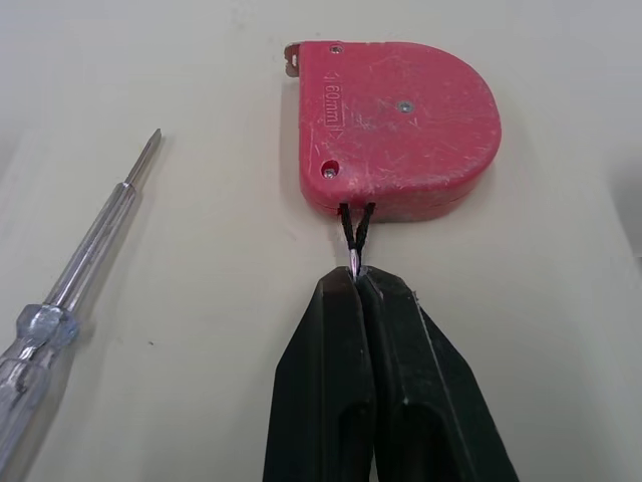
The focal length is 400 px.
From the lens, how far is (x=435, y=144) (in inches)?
4.02

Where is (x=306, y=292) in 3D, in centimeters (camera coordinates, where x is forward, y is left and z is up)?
(10.1, 0.5, -1.3)

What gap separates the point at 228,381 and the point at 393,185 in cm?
6.1

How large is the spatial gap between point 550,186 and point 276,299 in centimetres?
8.7

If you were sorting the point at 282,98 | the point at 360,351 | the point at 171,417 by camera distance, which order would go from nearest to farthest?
1. the point at 360,351
2. the point at 171,417
3. the point at 282,98

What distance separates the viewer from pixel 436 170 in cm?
9.9

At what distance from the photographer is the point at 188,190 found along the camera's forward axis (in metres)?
0.113

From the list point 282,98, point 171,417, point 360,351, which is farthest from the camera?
point 282,98

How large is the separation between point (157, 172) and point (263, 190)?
3.2cm

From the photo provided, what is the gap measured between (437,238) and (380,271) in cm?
2.8

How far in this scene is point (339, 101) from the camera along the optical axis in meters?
0.108

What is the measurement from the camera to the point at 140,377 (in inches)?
3.52

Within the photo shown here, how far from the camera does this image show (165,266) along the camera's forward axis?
102 millimetres

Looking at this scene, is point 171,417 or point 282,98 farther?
point 282,98

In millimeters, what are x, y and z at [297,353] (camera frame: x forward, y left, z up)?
(68, 5, -19)

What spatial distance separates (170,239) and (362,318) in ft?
0.201

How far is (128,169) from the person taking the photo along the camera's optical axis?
115 millimetres

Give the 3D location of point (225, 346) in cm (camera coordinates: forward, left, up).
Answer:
(9.3, 2.4, -2.5)

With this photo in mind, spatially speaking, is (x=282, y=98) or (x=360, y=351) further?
(x=282, y=98)

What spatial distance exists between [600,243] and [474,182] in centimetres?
4.0

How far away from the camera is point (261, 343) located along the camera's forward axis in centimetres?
9.4

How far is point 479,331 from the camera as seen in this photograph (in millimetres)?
95
